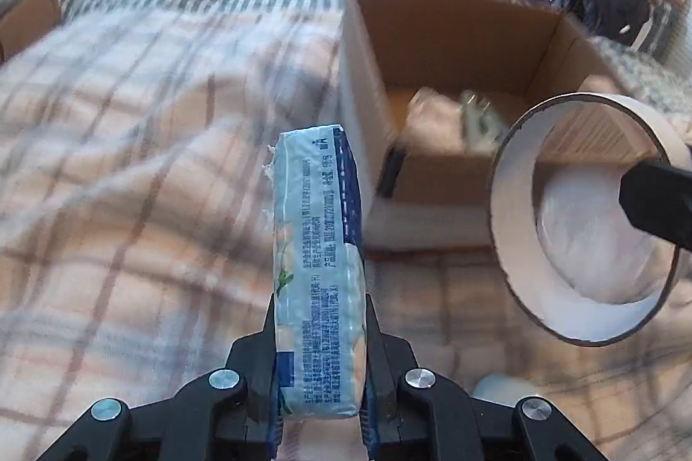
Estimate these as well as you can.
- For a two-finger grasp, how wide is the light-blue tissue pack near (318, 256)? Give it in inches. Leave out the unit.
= 0.8
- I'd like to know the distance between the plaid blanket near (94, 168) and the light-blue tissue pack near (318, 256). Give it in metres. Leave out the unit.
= 0.213
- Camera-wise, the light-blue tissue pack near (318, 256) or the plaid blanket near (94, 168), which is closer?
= light-blue tissue pack
